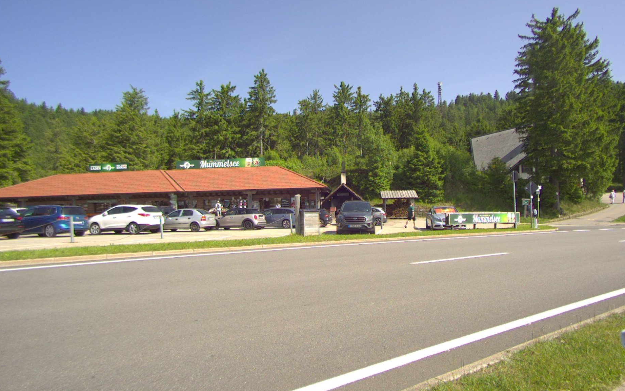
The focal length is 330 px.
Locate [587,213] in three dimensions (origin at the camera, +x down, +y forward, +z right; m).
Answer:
(1.76, 33.79, 27.91)

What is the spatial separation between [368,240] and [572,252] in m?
6.00

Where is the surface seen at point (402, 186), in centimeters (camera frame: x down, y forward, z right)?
(-109, 4028, 1082)

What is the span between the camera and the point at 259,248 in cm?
947

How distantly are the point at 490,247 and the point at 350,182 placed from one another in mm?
31986

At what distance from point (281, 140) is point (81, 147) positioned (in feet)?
124

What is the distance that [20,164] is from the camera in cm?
4697

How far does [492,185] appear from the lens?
38190 millimetres

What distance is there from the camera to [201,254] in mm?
8488

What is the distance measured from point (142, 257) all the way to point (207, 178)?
1174 inches

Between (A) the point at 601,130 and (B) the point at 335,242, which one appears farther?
(A) the point at 601,130

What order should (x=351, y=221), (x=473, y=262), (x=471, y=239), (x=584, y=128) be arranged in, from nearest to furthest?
(x=473, y=262) < (x=471, y=239) < (x=351, y=221) < (x=584, y=128)

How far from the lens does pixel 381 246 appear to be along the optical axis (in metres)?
10.2

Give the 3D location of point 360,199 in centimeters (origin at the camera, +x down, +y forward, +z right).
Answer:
(47, 3811, 551)

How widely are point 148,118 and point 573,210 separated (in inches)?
2629

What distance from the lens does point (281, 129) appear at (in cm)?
7350

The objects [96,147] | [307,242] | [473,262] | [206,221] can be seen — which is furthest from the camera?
[96,147]

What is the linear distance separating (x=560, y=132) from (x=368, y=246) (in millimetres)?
30820

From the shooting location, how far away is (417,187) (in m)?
37.7

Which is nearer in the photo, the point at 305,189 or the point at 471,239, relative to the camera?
the point at 471,239

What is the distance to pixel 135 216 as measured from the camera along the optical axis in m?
18.5

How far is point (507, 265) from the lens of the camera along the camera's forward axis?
768 cm

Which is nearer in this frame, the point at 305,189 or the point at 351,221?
the point at 351,221
